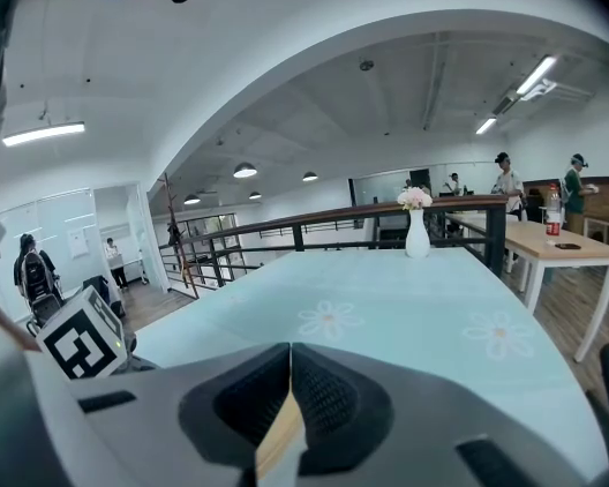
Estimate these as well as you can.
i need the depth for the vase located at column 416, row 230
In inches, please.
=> about 26.4 inches
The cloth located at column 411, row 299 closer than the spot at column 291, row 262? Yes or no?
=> yes
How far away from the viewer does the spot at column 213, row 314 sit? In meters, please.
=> about 0.476 meters
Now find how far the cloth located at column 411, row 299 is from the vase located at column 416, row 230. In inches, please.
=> about 15.1 inches
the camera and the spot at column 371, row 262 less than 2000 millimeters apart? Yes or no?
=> yes
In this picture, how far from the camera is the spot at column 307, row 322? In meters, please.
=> about 0.389 meters
